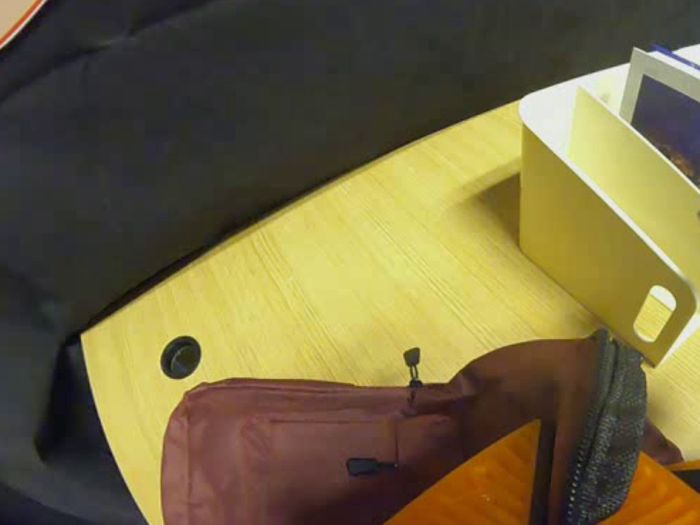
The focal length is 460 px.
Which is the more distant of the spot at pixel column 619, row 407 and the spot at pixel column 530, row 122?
spot at pixel column 530, row 122

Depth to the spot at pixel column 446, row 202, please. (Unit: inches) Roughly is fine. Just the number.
21

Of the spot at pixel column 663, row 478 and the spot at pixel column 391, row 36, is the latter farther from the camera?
yep

